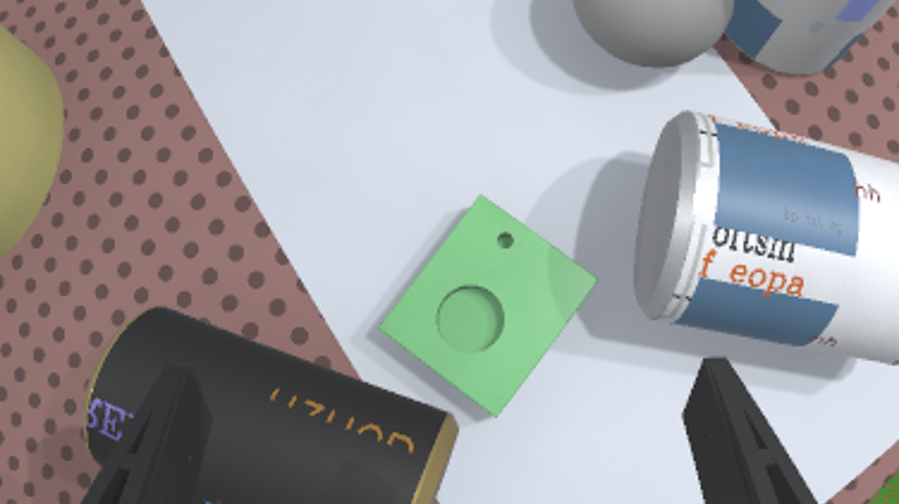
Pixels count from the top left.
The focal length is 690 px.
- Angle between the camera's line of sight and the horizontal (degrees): 78
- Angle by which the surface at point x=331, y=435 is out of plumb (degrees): 62
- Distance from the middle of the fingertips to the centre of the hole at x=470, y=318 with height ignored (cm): 2.6
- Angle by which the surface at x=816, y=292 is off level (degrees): 39
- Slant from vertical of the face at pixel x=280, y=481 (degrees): 85
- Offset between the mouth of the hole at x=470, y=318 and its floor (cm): 0.8
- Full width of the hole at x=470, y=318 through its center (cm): 2.5
